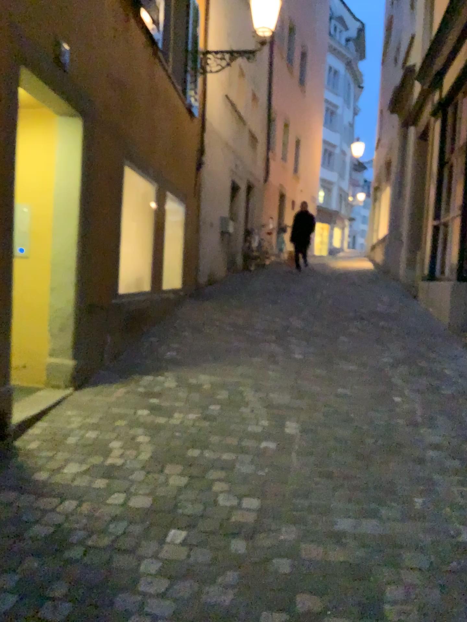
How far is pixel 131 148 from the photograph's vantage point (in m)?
4.72

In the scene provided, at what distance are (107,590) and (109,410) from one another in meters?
1.69

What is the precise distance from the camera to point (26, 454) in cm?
271

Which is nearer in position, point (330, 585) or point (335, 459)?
point (330, 585)

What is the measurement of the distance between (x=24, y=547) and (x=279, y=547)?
0.96 meters

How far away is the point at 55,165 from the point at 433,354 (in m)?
3.61

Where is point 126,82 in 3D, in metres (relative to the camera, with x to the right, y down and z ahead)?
(-0.90, -1.89, 4.47)

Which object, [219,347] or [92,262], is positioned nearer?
[92,262]

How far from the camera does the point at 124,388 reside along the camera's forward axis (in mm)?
3822

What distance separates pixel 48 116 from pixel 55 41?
0.65 m

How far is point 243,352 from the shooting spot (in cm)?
483

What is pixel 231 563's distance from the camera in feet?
6.23

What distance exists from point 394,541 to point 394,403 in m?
1.58

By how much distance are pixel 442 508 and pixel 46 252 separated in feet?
9.56

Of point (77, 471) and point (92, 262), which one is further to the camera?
point (92, 262)

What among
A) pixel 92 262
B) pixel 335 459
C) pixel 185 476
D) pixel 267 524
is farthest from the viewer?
pixel 92 262

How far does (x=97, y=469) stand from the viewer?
256 centimetres

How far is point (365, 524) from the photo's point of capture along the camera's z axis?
7.02ft

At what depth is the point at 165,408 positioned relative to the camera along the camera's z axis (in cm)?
343

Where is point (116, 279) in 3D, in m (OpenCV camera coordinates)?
(-1.00, -0.21, 4.50)

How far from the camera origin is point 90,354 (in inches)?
162

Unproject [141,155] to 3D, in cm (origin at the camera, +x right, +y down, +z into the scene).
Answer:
(-87, -141, 497)

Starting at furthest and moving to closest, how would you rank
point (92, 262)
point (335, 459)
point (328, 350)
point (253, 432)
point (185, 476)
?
point (328, 350) > point (92, 262) > point (253, 432) > point (335, 459) > point (185, 476)
